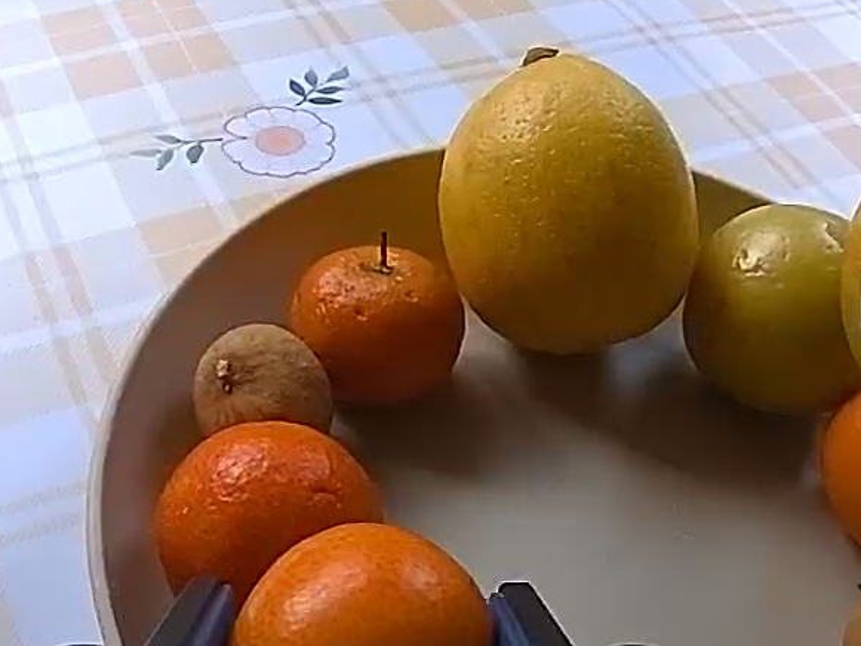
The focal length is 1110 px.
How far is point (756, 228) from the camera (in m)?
0.226
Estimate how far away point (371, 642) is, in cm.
12.3
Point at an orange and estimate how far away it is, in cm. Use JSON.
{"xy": [362, 642], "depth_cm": 12.3}
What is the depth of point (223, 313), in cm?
22.4
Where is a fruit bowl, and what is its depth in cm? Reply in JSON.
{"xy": [667, 516], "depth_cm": 22.3}
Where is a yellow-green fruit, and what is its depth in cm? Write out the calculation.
Location: (568, 188)
Endpoints: (466, 111), (669, 313)
Span in the image = sqrt((669 - 466)^2 + (313 - 111)^2) = 286 px
Physical span: about 6.0 cm
Distance = focal length * physical span / span in the image = 1110 * 6.0 / 286 = 23.3 cm
